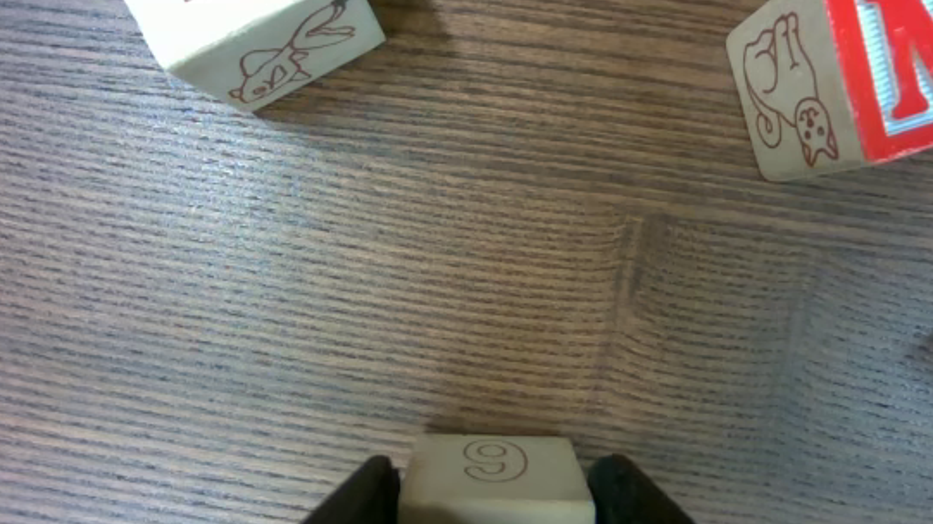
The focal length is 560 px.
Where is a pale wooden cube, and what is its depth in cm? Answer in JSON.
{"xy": [495, 504], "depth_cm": 8.1}
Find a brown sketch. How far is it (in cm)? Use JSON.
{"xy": [780, 71], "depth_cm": 9.3}
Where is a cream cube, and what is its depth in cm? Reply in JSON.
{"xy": [250, 35], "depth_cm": 8.1}
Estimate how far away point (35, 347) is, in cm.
11.2
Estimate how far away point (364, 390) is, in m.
0.115
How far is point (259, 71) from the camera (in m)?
0.093
